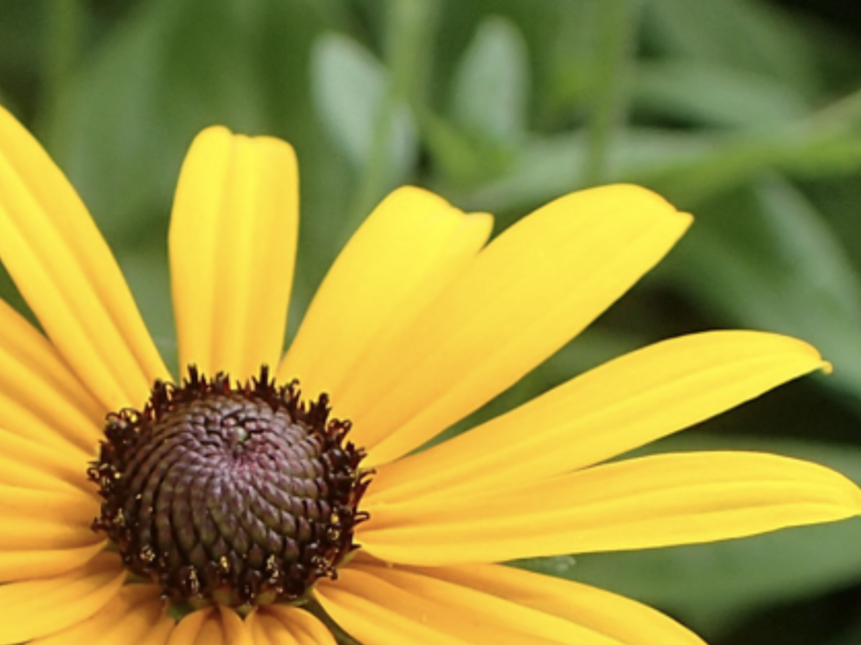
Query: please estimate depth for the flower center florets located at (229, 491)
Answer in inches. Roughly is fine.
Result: 6
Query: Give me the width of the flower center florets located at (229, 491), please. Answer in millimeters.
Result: 17
